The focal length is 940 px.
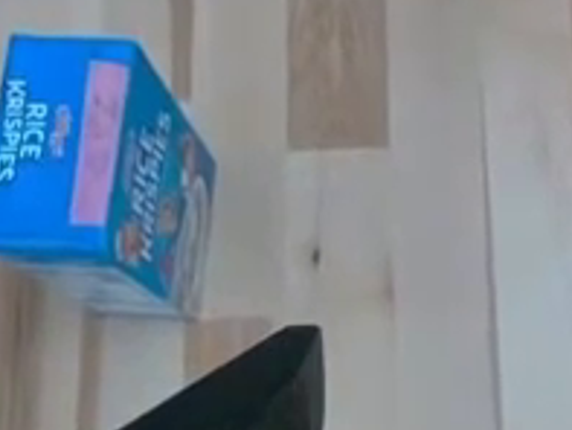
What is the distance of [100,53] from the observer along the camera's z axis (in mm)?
323

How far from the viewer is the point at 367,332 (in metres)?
0.41

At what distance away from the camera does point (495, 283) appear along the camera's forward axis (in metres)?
0.41

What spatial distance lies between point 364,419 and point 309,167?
116 millimetres

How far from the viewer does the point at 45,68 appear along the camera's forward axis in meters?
0.32

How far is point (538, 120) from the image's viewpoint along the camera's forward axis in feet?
1.39

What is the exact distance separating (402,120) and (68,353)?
0.584 ft

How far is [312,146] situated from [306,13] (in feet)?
0.22

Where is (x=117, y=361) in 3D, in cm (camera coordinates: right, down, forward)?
(-6.9, 6.3, 42.3)

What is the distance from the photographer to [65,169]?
314 mm

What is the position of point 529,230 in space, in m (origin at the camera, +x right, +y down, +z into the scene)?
(0.110, 0.007, 0.410)

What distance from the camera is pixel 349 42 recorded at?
17.59 inches

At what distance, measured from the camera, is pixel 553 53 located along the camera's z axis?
43.0cm

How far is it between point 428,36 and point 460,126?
0.157 feet

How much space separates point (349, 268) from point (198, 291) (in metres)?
0.07

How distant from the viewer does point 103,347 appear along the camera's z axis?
0.43 m

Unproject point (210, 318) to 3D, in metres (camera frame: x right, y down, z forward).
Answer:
(-0.030, 0.045, 0.422)
